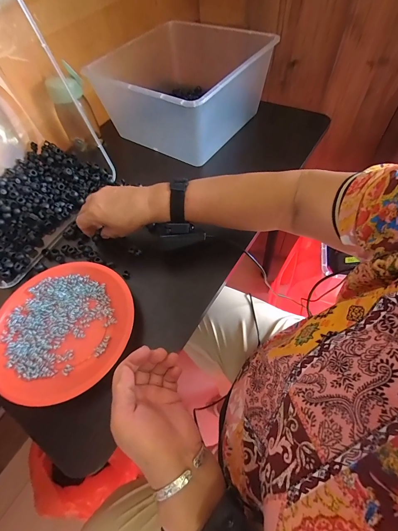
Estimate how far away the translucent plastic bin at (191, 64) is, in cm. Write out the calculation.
Endpoints: (82, 71), (267, 71)
Real span ≈ 40.9 cm
Apparent span = 267 - 82 = 185 px
Focal length ≈ 270 px
Distance from the camera = focal length · real span / apparent span = 270 · 40.9 / 185 = 59.7 cm
